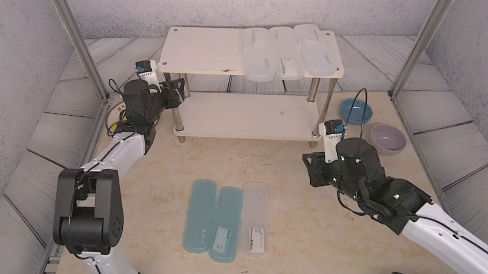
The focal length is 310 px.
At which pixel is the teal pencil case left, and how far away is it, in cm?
(199, 222), 89.0 cm
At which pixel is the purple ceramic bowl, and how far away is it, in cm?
(386, 139), 105.3 cm
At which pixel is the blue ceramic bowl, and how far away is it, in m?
(353, 111), 1.132 m
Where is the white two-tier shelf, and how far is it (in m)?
(212, 91), 1.276 m
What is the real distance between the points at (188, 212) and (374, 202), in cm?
55.6
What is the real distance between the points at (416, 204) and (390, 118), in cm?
72.2
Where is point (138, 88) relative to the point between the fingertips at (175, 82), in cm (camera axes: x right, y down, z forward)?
-4.9, 3.5, -20.1
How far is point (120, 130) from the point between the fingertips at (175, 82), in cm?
27.4
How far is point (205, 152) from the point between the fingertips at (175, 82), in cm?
27.8
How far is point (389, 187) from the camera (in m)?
0.547
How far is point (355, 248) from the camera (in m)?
0.848
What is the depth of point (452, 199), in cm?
95.9
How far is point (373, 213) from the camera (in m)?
0.534
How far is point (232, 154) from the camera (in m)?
1.057
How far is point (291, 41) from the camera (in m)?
0.873
